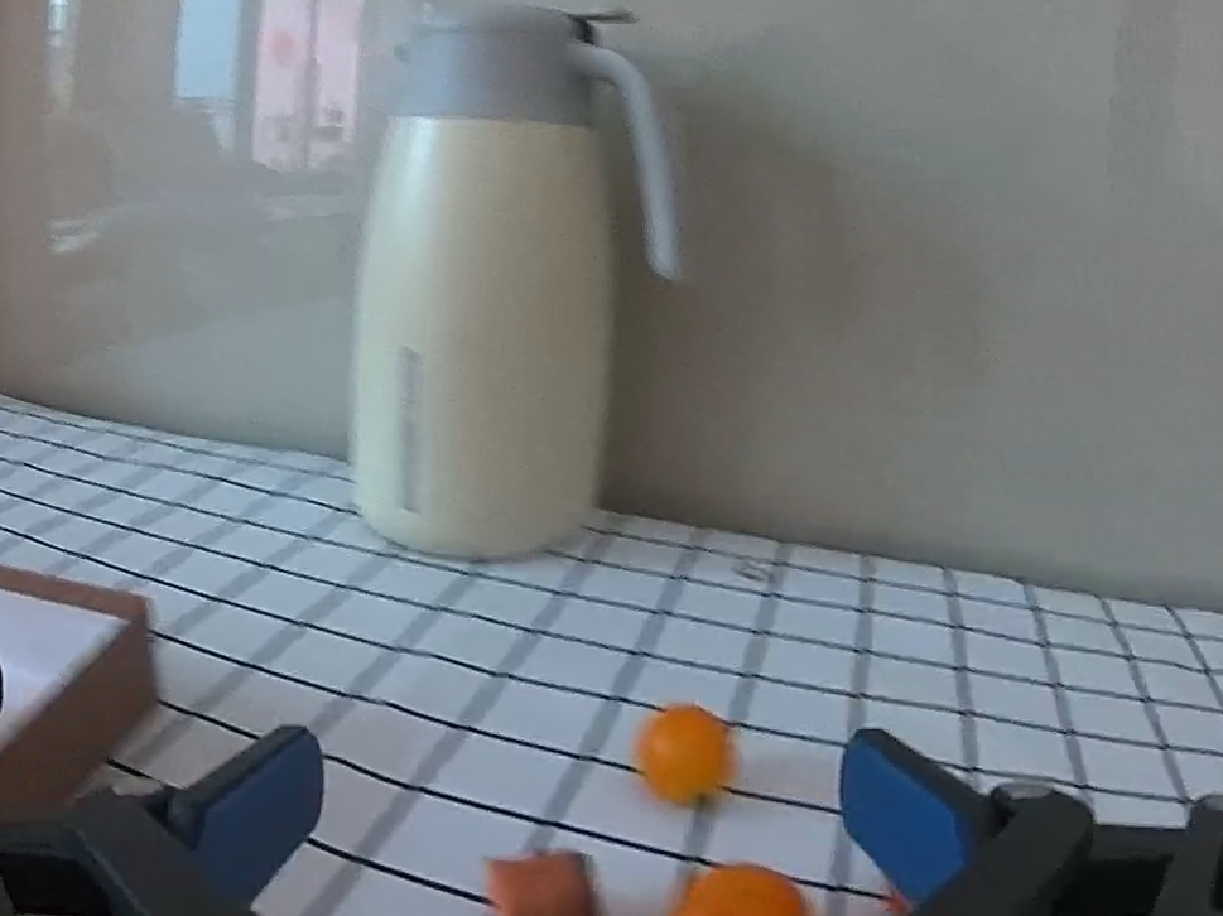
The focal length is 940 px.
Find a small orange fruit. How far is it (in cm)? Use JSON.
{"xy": [683, 752], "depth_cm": 30.0}
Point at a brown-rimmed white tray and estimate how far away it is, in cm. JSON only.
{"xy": [100, 676], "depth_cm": 28.3}
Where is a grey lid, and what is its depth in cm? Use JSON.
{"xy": [495, 72], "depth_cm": 39.9}
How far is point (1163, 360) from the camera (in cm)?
44.8
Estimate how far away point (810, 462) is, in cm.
52.6
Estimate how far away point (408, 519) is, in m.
0.466
